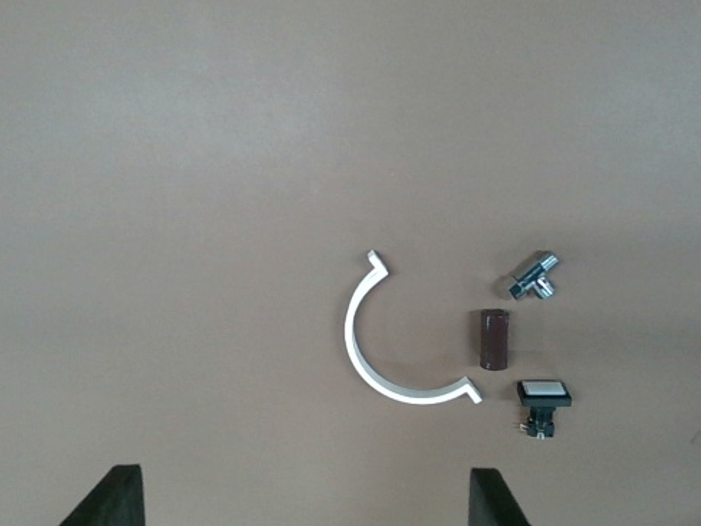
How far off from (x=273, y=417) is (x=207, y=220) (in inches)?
9.42

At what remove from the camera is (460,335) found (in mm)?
608

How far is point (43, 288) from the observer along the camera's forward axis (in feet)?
2.10

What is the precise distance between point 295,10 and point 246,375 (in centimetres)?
39.5

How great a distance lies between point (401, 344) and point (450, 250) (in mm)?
116

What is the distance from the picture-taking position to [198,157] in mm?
599

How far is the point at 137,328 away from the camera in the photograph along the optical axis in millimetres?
638

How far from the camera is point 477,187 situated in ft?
1.91

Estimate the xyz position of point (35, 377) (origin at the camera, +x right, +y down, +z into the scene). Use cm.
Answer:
(-38.4, 13.9, 66.0)

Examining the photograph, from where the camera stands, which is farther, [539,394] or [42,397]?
[42,397]

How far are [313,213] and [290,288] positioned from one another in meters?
0.09

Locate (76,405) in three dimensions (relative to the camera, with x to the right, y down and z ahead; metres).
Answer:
(-0.334, 0.174, 0.662)

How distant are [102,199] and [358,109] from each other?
29.8cm

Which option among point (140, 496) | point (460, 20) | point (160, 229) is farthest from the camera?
point (160, 229)

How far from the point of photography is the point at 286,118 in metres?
0.58

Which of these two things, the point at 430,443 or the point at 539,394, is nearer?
the point at 539,394

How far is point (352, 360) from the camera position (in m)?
0.60

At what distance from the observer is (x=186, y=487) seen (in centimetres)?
66.9

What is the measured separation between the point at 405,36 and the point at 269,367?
38.1 cm

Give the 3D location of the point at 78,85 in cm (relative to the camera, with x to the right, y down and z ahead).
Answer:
(-29.1, -19.0, 59.6)

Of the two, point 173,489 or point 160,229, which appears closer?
point 160,229

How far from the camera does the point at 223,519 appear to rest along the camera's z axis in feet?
2.21

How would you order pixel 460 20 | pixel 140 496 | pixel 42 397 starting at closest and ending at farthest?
1. pixel 140 496
2. pixel 460 20
3. pixel 42 397
